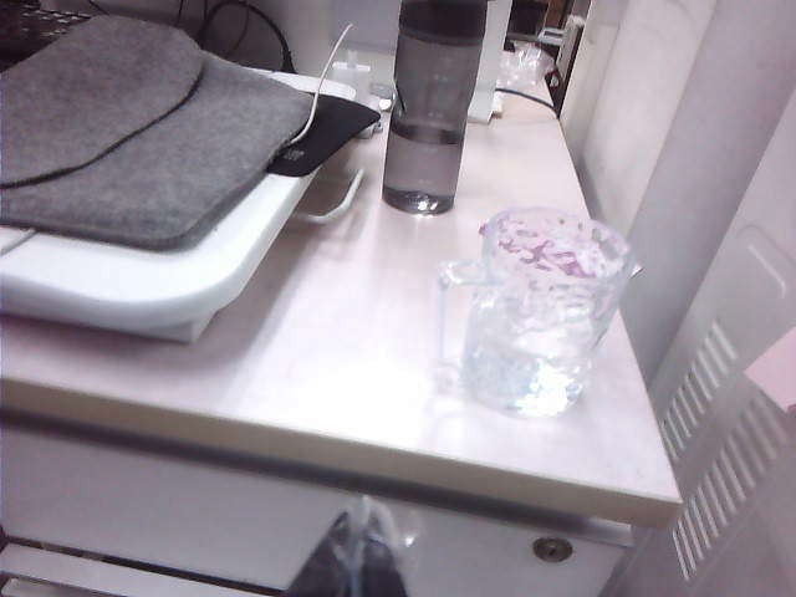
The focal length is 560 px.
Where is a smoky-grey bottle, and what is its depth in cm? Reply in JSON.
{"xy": [429, 112], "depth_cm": 47.9}
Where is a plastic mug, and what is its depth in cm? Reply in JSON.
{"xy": [541, 312], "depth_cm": 27.9}
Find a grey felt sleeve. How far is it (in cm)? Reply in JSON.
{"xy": [113, 124], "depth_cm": 41.2}
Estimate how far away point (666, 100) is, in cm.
50.4
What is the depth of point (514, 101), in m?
0.909
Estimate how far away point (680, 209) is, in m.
0.512
